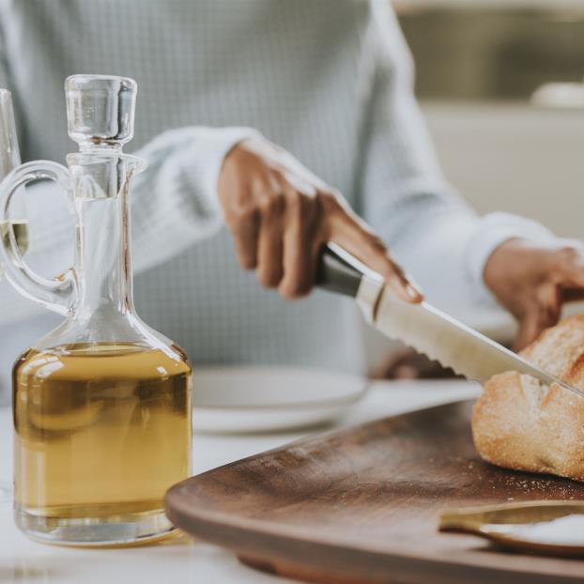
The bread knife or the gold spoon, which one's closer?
gold spoon
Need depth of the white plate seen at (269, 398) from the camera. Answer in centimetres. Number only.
118.5
